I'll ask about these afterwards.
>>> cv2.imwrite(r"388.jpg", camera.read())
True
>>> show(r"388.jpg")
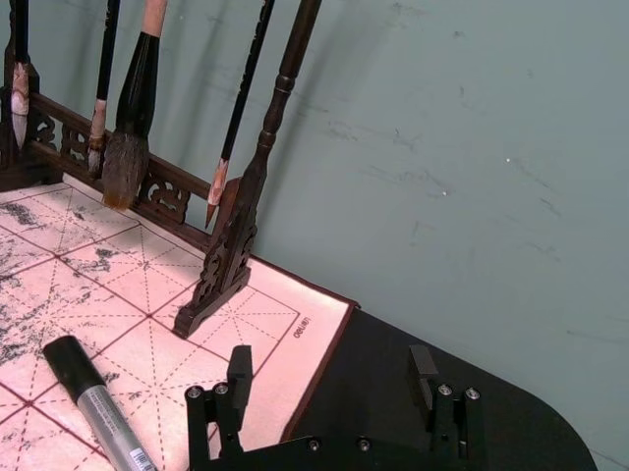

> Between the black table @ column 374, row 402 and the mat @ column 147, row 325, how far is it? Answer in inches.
About 7.5 inches.
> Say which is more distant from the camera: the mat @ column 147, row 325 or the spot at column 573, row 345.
The spot at column 573, row 345 is the farther one.
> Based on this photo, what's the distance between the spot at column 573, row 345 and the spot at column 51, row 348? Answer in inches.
Around 17.7 inches.
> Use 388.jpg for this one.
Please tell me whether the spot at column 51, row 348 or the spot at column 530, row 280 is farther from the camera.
That would be the spot at column 530, row 280.
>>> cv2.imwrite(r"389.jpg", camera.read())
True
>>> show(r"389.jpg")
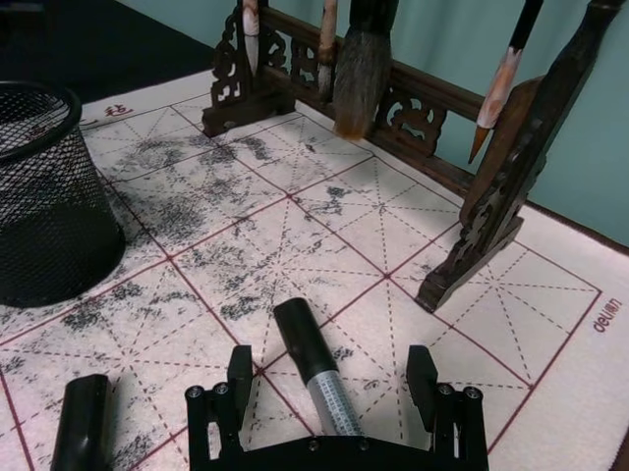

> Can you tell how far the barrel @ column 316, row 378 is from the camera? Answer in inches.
7.2 inches.
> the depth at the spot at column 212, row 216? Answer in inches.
The camera is 11.1 inches from the spot at column 212, row 216.
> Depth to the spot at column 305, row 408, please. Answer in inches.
Roughly 7.4 inches.
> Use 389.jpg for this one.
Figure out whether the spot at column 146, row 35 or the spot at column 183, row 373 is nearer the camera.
The spot at column 183, row 373, it seems.
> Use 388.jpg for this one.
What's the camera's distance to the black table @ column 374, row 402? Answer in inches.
The camera is 12.2 inches from the black table @ column 374, row 402.
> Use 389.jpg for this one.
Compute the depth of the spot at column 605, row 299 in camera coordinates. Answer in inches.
Looks like 9.5 inches.
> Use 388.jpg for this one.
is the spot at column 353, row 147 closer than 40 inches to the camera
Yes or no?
Yes
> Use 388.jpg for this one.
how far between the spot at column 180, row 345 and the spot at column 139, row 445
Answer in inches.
They're about 3.5 inches apart.
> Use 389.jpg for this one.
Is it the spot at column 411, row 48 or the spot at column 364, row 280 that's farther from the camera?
It would be the spot at column 411, row 48.
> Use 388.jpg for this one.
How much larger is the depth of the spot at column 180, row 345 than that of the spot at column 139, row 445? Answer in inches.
Just about 3.3 inches.
